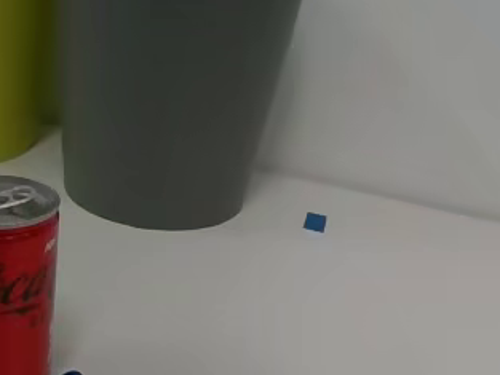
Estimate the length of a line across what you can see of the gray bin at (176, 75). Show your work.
Real span ≈ 16.5 cm
Opposite edges: (59, 54), (271, 100)
Apparent span = sqrt((271 - 59)^2 + (100 - 54)^2) = 217 px
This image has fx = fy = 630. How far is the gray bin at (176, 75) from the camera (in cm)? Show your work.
Depth = focal length * real span / apparent span = 630 * 16.5 / 217 = 47.9 cm
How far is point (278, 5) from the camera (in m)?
0.456
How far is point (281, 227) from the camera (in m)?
0.556
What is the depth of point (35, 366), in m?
0.296
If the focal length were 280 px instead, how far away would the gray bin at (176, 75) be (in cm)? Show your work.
Depth = focal length * real span / apparent span = 280 * 16.5 / 217 = 21.3 cm
